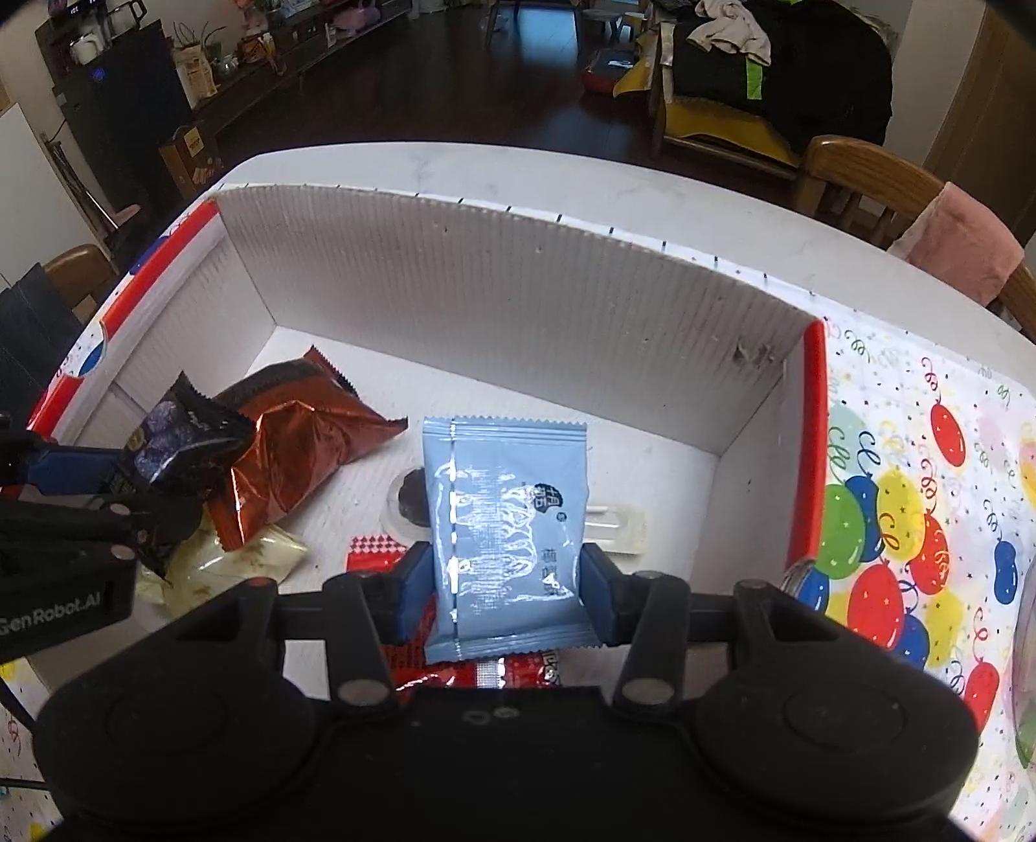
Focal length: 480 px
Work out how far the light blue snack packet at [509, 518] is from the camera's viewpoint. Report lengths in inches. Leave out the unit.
5.9
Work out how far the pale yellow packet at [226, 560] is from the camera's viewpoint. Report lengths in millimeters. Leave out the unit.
175
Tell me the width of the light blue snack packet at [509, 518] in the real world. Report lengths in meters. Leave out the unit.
0.047
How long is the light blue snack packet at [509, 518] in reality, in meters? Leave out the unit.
0.075
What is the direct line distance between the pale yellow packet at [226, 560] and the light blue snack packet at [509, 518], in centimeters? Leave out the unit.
12.5
